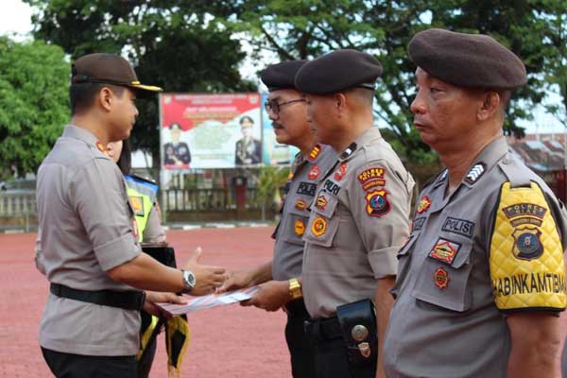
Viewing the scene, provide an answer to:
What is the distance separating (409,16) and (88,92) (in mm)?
25866

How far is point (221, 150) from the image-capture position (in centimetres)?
2525

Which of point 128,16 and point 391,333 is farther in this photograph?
point 128,16

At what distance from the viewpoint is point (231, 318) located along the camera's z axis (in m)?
9.53

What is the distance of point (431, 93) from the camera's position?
8.26 feet

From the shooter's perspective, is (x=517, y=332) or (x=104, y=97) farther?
(x=104, y=97)

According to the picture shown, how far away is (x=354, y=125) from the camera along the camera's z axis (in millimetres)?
3559

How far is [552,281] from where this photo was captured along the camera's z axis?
2.23 meters

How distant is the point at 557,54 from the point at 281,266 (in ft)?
85.5

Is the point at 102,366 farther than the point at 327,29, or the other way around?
the point at 327,29

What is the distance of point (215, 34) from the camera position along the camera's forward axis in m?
28.0

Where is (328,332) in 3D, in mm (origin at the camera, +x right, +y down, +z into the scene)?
(162, 517, 3453)

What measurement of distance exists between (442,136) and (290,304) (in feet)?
5.54

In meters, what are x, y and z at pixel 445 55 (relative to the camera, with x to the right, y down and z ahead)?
(0.42, -0.34, 2.46)

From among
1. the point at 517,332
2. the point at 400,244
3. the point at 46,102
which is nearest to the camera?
the point at 517,332

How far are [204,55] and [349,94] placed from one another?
26036 millimetres

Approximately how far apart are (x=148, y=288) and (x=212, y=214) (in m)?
24.8

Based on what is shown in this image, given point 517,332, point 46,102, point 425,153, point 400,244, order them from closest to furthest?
1. point 517,332
2. point 400,244
3. point 46,102
4. point 425,153

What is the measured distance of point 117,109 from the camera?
138 inches

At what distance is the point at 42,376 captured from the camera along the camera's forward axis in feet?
22.7

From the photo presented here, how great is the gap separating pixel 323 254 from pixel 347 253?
0.29 ft

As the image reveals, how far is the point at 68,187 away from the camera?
3.25 m

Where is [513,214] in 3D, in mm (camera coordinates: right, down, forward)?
(542, 61, 2250)
